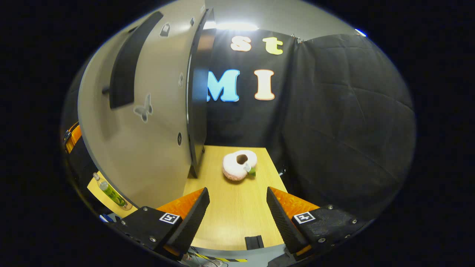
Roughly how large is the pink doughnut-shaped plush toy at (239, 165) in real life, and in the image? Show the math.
Real span: about 15.0 cm
Edge pixels: (222, 165), (255, 165)
Apparent span = 255 - 222 = 33 px
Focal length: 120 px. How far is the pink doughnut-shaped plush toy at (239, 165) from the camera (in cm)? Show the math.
Distance = focal length * real span / apparent span = 120 * 15.0 / 33 = 54.5 cm
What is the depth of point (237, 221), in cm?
31.2
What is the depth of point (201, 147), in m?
0.56
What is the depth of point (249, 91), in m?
0.84
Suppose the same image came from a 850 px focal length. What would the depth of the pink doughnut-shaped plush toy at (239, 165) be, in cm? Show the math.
Distance = focal length * real span / apparent span = 850 * 15.0 / 33 = 386.4 cm
